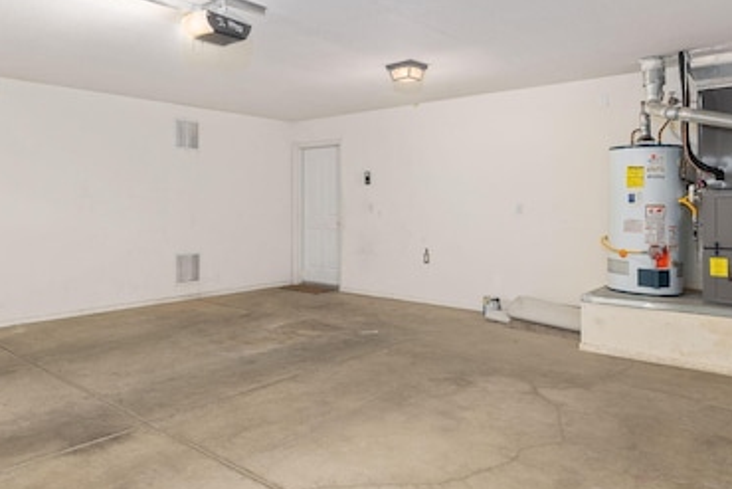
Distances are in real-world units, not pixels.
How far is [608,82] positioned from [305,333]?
12.4 ft

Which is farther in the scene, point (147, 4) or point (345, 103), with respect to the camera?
point (345, 103)

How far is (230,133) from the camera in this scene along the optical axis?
279 inches

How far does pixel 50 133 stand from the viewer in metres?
5.14

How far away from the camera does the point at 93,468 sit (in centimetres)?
234

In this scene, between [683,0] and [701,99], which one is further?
[701,99]

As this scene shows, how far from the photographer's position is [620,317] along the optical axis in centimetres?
475

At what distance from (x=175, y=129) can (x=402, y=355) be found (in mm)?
4033

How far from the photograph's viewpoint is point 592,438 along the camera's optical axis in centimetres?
307

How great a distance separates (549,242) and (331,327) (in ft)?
8.03

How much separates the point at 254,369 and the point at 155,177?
3341mm

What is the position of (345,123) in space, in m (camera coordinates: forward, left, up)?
(7.46, 0.35, 1.69)

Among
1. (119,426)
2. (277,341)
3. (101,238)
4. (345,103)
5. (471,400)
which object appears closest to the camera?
(119,426)

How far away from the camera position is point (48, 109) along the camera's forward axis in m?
5.11

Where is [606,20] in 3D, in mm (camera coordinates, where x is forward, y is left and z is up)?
(3944, -1559, 1511)

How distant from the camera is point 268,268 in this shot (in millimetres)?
7691

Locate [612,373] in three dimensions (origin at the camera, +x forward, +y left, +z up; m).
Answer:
(4.28, -1.72, -0.93)

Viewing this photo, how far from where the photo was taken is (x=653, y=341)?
15.2ft

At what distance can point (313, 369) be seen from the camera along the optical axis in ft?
13.1

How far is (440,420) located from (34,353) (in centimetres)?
329

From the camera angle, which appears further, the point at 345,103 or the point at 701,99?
the point at 345,103

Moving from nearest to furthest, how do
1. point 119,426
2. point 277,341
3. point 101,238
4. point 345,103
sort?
1. point 119,426
2. point 277,341
3. point 101,238
4. point 345,103

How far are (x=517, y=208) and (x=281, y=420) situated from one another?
13.1 feet
